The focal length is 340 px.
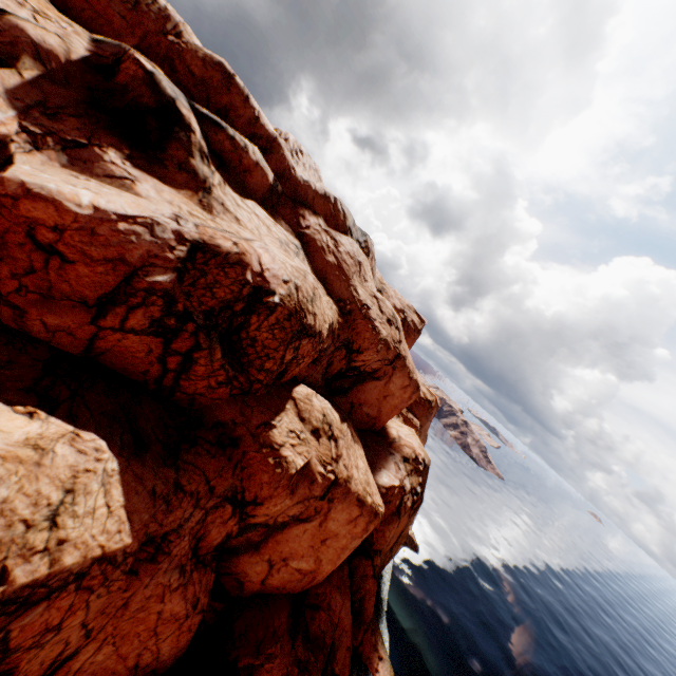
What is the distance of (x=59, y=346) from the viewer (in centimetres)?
1452

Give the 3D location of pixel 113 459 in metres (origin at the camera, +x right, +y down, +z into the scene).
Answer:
(-8.31, 4.52, 12.52)

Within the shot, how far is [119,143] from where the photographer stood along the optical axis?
18.4 metres

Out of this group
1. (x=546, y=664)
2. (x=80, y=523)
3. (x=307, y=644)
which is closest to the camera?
(x=80, y=523)

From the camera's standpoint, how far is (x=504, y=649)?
4800cm

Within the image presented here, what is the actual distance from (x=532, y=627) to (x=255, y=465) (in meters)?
70.1

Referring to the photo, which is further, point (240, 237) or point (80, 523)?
point (240, 237)

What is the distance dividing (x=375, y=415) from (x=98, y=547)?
95.0 ft

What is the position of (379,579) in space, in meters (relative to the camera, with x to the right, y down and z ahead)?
(5.13, 29.70, 41.59)

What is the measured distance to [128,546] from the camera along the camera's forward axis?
1261 cm

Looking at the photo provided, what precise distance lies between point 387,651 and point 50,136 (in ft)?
154

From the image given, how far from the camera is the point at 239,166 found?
81.8ft

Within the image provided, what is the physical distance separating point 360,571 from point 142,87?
135 ft

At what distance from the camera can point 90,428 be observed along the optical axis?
12.5 meters

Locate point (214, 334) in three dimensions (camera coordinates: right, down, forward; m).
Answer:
(-6.16, -0.19, 16.92)

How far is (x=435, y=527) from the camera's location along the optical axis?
65000mm

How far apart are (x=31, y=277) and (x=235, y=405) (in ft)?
35.7

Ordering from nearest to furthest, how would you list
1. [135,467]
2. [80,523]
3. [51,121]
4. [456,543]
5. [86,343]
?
[80,523] < [135,467] < [86,343] < [51,121] < [456,543]

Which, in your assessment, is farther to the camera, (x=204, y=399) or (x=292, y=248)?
(x=292, y=248)

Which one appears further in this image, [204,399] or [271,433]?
[271,433]

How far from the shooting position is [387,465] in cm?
3431

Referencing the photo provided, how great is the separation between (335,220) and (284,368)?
1780 centimetres

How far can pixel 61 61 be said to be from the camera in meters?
17.6
